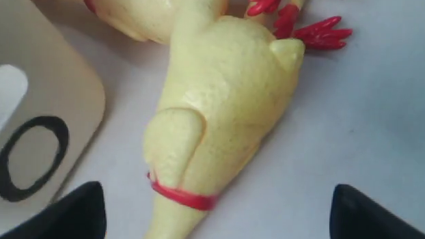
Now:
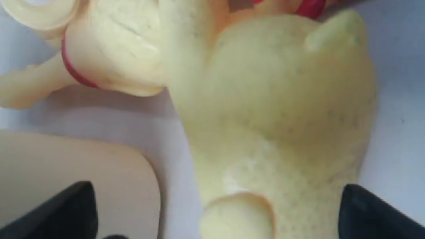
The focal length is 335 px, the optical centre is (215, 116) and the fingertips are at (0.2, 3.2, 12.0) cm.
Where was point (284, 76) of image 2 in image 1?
[253, 52]
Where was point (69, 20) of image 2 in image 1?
out of view
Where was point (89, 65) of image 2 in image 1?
out of view
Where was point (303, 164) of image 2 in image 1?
[237, 105]
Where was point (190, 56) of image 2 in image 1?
[201, 16]
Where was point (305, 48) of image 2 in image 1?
[270, 47]
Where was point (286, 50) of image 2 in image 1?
[259, 40]
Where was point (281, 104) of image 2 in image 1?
[244, 66]
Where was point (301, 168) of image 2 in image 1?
[234, 107]
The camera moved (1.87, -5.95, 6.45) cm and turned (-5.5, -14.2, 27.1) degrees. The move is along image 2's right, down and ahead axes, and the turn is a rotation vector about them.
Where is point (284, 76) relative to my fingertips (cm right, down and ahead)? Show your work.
In image 1: (253, 52)
Lens distortion: small
Without the rotation = (253, 52) rotated by (5.5, 14.2, -27.1) degrees = (295, -16)
Shift in y = -16 − 76 = -92 px
Pixels from centre = -16 − 116 = -132 px
Depth = (focal length × move down − pixels from centre × move ahead) / shift = (335 × (-5.95) − (-132) × 6.45) / (-92) = (-1993.25 − (-851.4)) / (-92) = -1141.85 / (-92) = 12.4 cm
Right of the camera = (x − centre x) × depth / focal length = (284 − 215) × 12.4 / 335 = 2.6 cm
Down from the camera = (y − centre y) × depth / focal length = (76 − 116) × 12.4 / 335 = -1.5 cm
From the fingertips = (right, down, depth) − fingertips = (2.6, -1.5, 12.4) − (0.2, 3.2, 12.0) = (2.4, -4.7, 0.4) cm
Between the fingers? no
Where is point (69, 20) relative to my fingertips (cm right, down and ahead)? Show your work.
In image 1: out of view, so can't triangulate
Estimated depth ≈ 21.0 cm
Right of the camera ≈ -9.0 cm
Down from the camera ≈ -5.9 cm
From the fingertips = (right, down, depth) − fingertips = (-9.0, -5.9, 21.0) − (0.2, 3.2, 12.0) = (-9.2, -9.1, 9.0) cm
Between the fingers? no
